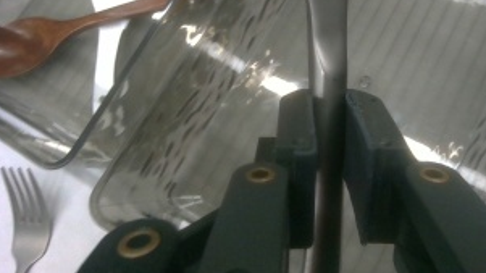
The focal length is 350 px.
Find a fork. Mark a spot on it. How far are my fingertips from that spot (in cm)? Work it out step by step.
Where the fingertips would meet: pixel (324, 114), depth ≈ 11.2 cm
Fork: pixel (29, 210), depth ≈ 22.4 cm
Ahead = object depth - fingertip depth = 22.4 - 11.2 = 11.2 cm
Right of the fingertips ≈ -18.0 cm
Down from the fingertips ≈ 6.9 cm
Straight-line distance = sqrt(ahead^2 + right^2 + down^2) = sqrt(11.2^2 + (-18.0)^2 + 6.9^2) = 22.3 cm
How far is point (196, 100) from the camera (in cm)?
19.7
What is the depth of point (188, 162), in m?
0.223
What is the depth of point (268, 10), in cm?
23.6
